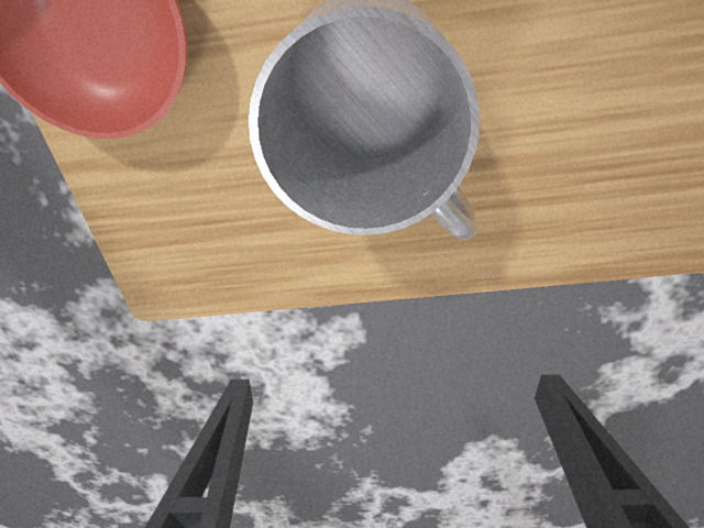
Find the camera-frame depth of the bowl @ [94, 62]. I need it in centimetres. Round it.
Close to 24cm.

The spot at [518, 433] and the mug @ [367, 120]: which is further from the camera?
Probably the spot at [518, 433].

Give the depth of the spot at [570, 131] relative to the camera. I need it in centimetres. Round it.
I'd estimate 25cm.

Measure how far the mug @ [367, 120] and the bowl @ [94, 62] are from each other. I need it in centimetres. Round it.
14cm or so.

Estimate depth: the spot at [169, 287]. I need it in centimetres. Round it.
The depth is 32cm.

